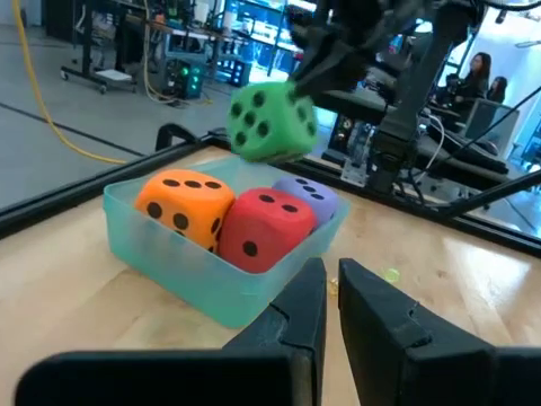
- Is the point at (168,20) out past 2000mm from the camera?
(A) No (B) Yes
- B
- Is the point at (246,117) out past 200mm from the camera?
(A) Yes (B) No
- A
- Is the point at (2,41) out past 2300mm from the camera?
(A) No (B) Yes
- B
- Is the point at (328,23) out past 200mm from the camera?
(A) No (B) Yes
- B
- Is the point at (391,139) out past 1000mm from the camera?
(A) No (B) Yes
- A
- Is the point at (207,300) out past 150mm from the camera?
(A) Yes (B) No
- A
